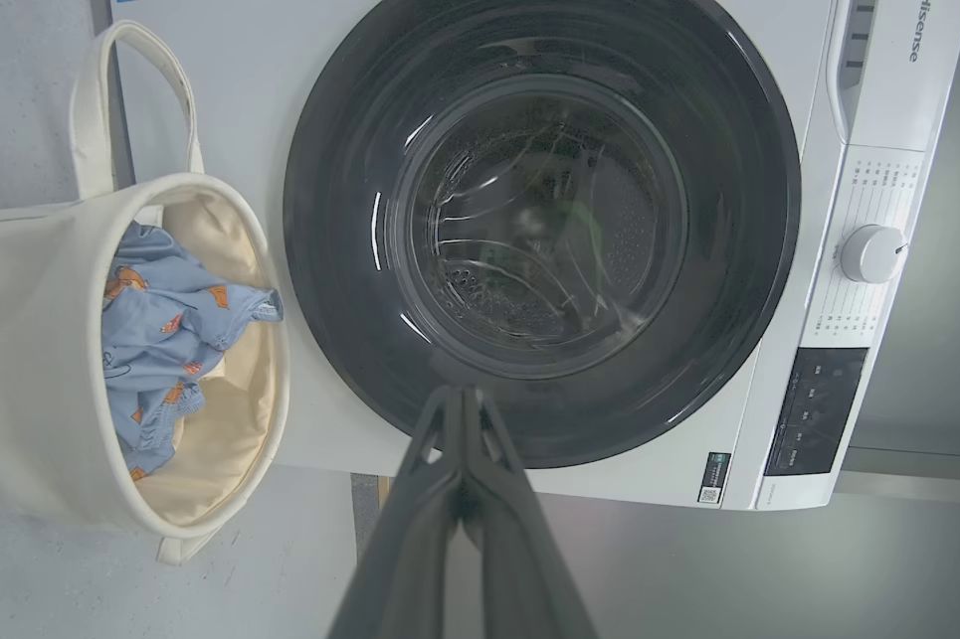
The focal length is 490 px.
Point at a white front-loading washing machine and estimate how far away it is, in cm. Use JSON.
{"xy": [581, 190], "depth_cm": 49.6}
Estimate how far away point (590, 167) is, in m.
0.487
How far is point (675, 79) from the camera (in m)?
0.423
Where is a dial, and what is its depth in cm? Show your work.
Location: (872, 251)
Edge pixels: (869, 282), (878, 225)
Size in pixels = sqrt((878 - 869)^2 + (282 - 225)^2) = 58 px
Actual size ≈ 4.8 cm
Distance from the camera = focal length * actual size / size in pixels = 490 * 4.8 / 58 = 40.6 cm
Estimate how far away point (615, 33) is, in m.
0.415
